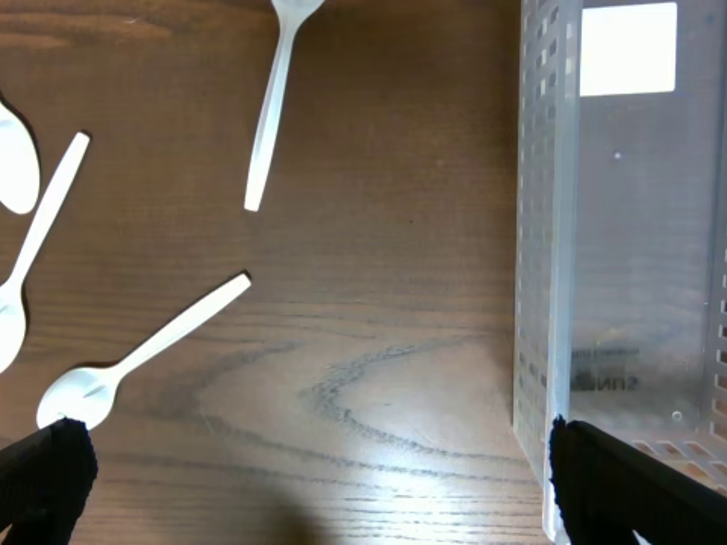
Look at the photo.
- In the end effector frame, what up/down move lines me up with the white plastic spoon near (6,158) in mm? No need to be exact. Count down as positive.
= -6
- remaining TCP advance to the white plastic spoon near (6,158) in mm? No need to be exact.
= 222
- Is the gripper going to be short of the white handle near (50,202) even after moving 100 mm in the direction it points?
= Yes.
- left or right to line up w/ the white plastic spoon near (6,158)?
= left
